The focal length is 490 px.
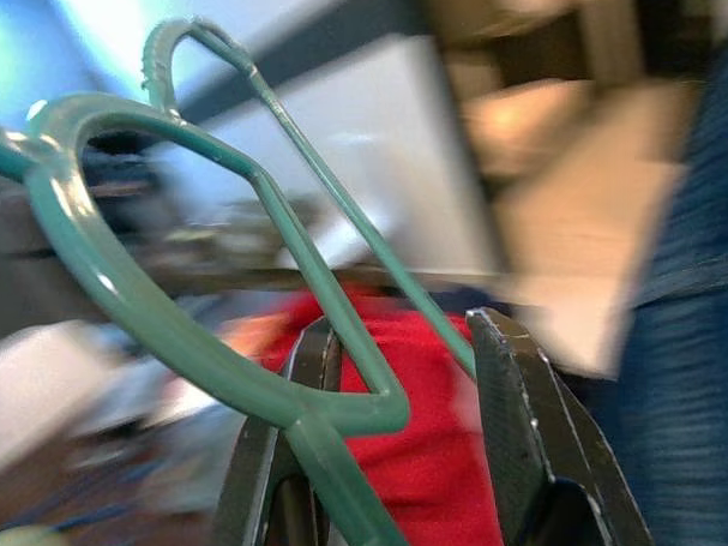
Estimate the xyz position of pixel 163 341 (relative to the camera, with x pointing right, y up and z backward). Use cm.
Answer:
(-2.4, -0.8, -5.9)

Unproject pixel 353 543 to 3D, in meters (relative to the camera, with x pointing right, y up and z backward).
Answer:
(-0.002, -0.037, -0.067)

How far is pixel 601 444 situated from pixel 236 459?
5.2cm

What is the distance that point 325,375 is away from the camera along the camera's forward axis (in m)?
0.079

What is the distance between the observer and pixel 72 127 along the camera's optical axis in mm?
67

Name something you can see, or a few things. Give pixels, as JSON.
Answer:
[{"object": "thin teal plastic hanger", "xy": [222, 283]}]

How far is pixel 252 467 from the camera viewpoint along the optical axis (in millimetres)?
66

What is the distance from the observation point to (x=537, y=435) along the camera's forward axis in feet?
0.227

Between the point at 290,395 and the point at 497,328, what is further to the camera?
the point at 497,328

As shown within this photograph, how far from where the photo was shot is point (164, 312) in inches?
2.38

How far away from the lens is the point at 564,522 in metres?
0.066

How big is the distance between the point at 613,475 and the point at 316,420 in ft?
0.137

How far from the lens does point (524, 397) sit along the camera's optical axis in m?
0.075

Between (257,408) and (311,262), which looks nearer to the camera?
(257,408)

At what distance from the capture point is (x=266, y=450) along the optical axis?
6.7cm

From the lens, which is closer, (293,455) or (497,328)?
(293,455)

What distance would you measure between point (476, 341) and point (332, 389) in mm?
40
